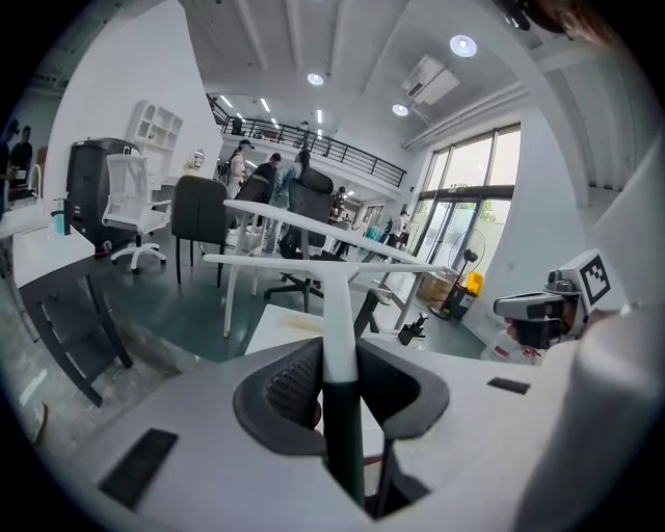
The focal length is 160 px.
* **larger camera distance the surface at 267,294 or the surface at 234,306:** the surface at 267,294
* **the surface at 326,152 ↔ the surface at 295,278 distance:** 5.70 m
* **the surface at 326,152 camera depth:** 5.14 m
